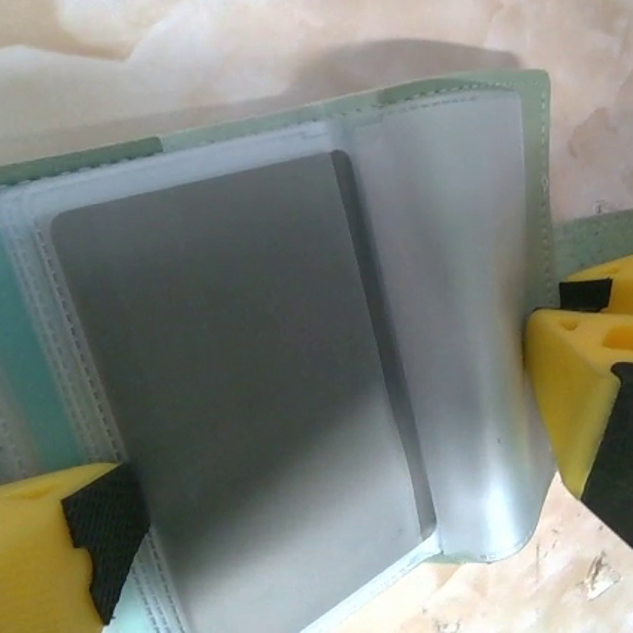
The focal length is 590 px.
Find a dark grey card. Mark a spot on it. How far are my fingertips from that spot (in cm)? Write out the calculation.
Where the fingertips would meet: at (391, 494), depth ≈ 9.4 cm
Dark grey card: at (225, 291), depth ≈ 10.0 cm
Forward = object depth − fingertip depth = 10.0 − 9.4 = 0.6 cm
Right of the fingertips ≈ -2.8 cm
Down from the fingertips ≈ -3.2 cm
Distance = √(forward² + right² + down²) = √(0.6² + (-2.8)² + (-3.2)²) = 4.3 cm
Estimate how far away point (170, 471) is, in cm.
9.6
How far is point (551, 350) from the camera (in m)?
0.132
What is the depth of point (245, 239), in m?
0.102
